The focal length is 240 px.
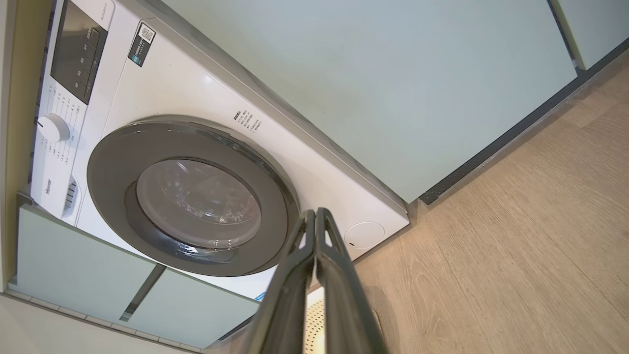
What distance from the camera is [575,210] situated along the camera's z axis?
16.03 inches

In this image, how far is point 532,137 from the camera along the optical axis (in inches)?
21.45

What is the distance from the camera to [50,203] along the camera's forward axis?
1.845 ft

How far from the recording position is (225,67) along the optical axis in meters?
0.413

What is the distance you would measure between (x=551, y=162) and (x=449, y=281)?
33.2 centimetres

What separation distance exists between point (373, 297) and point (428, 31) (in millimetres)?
627

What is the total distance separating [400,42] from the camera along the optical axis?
401 millimetres

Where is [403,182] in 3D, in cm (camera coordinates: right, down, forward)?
(21.2, 1.3, 57.2)

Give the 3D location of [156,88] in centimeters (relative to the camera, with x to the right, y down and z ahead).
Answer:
(-28.5, -15.8, 42.1)

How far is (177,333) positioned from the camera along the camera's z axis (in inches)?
40.67

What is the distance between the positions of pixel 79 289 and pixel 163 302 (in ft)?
0.961

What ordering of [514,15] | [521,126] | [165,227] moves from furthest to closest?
[165,227] > [521,126] > [514,15]

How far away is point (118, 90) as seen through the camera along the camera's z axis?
42.2 cm

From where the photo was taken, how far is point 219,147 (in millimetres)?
462

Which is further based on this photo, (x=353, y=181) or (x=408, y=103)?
(x=353, y=181)

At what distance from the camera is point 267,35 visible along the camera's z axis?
0.388m

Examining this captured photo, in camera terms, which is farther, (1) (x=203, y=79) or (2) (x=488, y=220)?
(2) (x=488, y=220)

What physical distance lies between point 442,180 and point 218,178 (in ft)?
1.766

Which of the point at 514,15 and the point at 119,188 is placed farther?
the point at 119,188

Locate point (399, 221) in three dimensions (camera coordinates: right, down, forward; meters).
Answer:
(0.229, 0.120, 0.644)

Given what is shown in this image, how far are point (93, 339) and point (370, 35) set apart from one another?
144.2cm

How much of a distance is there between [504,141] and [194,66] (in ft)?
2.185

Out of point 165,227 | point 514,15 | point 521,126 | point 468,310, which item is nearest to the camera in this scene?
point 514,15
